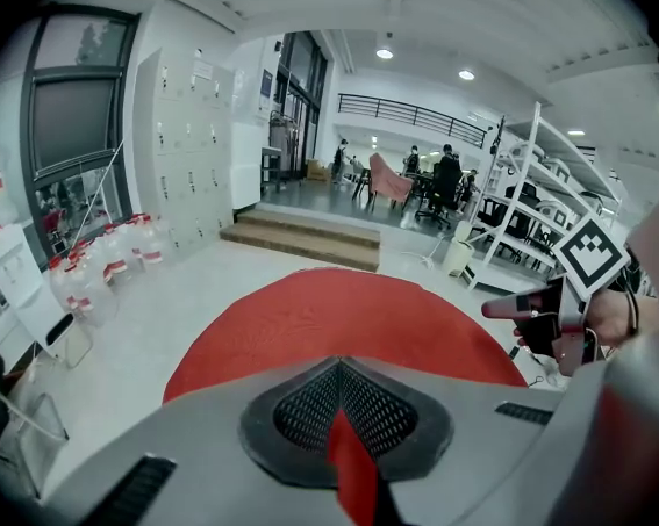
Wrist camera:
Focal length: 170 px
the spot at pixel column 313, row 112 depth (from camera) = 4.34 meters
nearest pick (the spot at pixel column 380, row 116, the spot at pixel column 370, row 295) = The spot at pixel column 370, row 295
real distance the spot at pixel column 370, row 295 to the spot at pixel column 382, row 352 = 0.12 meters
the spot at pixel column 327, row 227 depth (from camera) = 1.93 meters
